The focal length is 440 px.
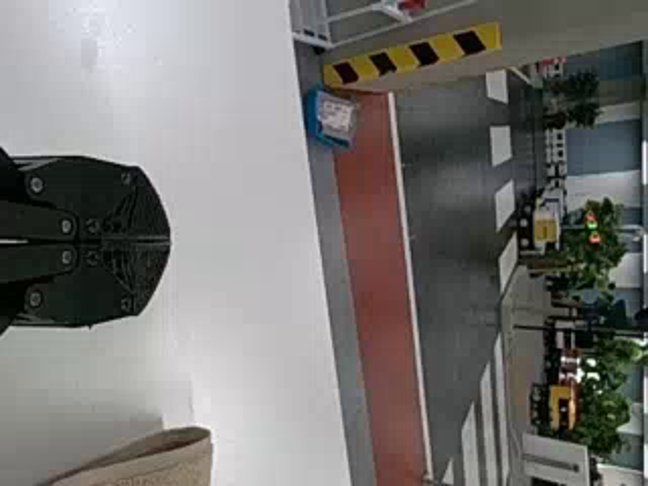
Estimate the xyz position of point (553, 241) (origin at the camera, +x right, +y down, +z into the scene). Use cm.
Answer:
(418.2, -1.9, 802.7)

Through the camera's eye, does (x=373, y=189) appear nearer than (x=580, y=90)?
Yes

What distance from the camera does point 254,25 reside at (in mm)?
403

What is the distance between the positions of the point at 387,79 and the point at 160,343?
219.6 centimetres

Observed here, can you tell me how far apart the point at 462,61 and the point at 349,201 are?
86.6 cm

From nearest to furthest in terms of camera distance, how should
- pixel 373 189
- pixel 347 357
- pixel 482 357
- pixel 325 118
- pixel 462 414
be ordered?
pixel 325 118 → pixel 347 357 → pixel 373 189 → pixel 462 414 → pixel 482 357

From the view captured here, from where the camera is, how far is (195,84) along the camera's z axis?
342mm

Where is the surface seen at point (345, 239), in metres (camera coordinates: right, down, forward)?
(0.110, -0.016, 2.318)

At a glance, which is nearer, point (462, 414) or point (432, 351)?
point (432, 351)

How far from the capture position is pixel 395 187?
2.98 metres

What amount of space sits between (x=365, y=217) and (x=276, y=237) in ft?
7.01

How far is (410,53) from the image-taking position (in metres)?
1.89

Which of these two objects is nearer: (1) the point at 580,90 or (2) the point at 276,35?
(2) the point at 276,35

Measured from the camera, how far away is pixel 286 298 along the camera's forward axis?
0.44 m

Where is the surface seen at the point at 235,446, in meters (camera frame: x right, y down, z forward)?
(-0.077, 0.177, 0.378)

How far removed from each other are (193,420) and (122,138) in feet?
0.71

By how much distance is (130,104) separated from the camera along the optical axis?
0.959 ft

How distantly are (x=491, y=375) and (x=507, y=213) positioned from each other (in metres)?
2.88

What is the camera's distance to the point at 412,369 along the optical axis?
317.9cm

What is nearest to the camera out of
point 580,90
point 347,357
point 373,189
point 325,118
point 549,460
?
point 325,118

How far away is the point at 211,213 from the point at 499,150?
694.5 cm

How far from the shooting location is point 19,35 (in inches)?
9.16

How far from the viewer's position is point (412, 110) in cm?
332.1
